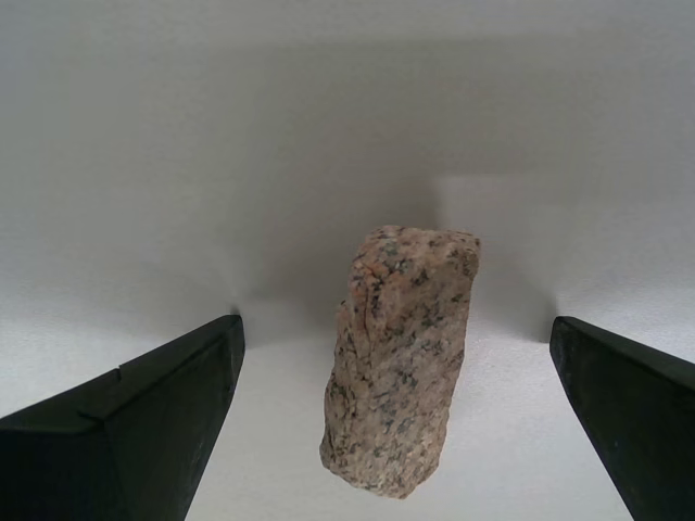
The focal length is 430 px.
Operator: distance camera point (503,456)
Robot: Depth: 0.124 metres.
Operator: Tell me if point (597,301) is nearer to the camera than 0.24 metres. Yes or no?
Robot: Yes
